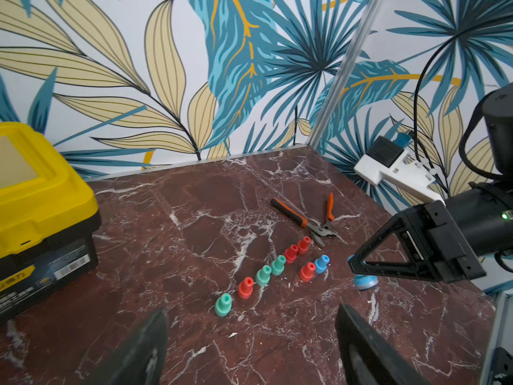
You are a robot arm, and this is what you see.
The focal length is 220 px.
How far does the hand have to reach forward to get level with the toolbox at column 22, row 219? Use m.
0.126 meters.
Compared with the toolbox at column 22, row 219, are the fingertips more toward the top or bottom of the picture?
Bottom.
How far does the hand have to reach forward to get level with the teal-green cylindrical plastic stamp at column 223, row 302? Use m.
0.167 meters.
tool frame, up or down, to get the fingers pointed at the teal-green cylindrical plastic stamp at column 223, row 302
Down.
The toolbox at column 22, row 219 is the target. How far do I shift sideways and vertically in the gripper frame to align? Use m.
0.240 meters left, 0.038 meters down.
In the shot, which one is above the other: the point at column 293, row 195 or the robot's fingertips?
The point at column 293, row 195.
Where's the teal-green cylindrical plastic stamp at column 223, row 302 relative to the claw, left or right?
Left.
